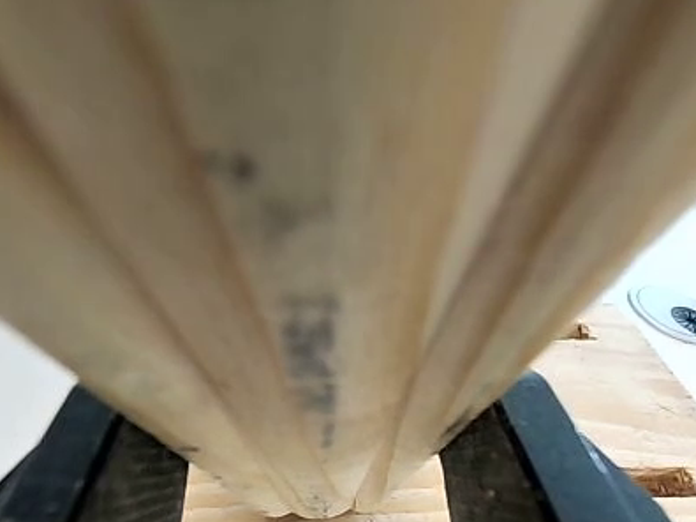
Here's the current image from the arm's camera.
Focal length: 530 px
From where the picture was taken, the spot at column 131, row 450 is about 6.2 cm away.
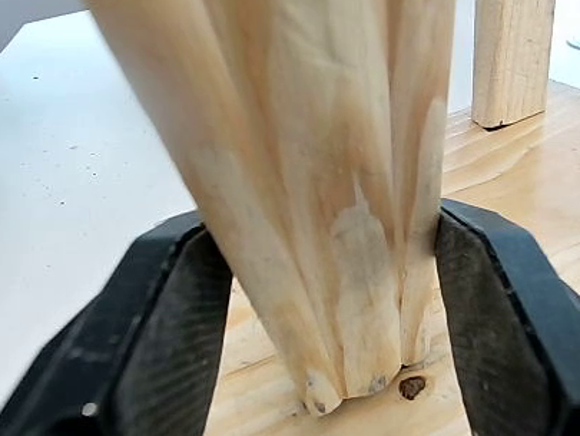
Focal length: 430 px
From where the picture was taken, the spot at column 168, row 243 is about 7.4 cm away.
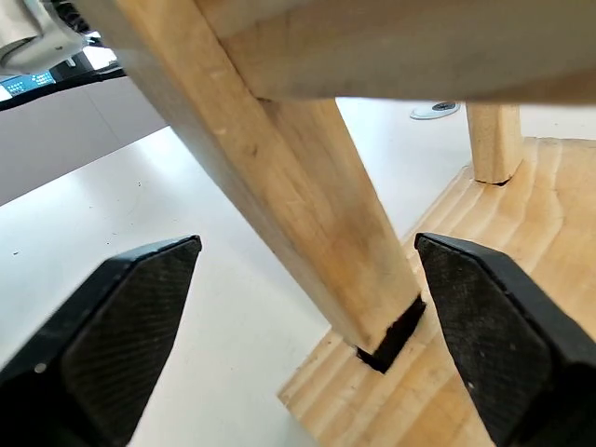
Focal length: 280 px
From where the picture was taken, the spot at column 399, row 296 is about 12.1 cm away.
